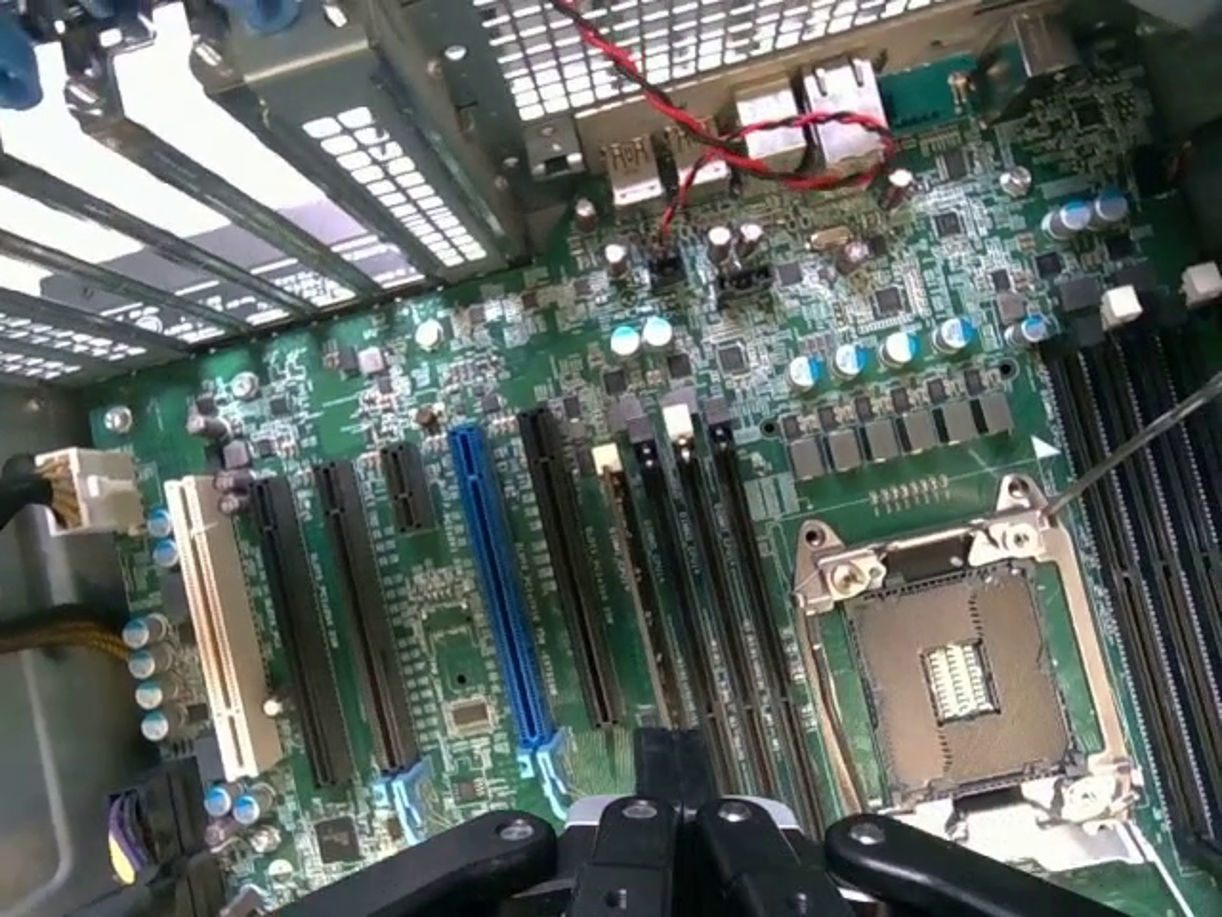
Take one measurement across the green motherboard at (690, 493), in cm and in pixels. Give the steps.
Real span ≈ 17.2 cm
Opposite edges: (607, 220), (785, 801)
Span in pixels = √((785 − 607)² + (801 − 220)²) = 608 px
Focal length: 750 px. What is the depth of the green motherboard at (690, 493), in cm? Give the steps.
Distance from the camera = focal length × real span ÷ span in pixels = 750 × 17.2 ÷ 608 = 21.2 cm
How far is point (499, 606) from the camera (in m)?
0.21
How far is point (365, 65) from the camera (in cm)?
11.4
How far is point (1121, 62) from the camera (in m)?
0.21
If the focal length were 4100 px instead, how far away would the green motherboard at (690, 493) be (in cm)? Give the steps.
Distance from the camera = focal length × real span ÷ span in pixels = 4100 × 17.2 ÷ 608 = 116.0 cm
